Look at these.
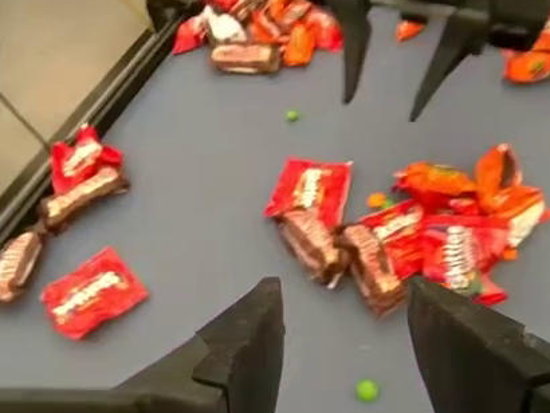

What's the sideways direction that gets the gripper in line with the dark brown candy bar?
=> left
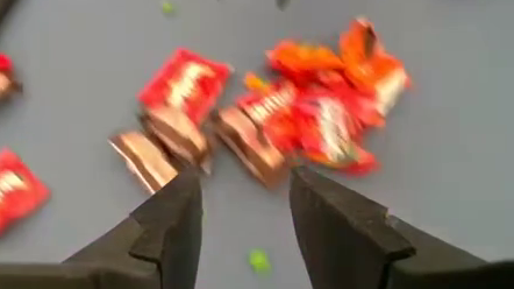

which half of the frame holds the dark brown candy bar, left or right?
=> left
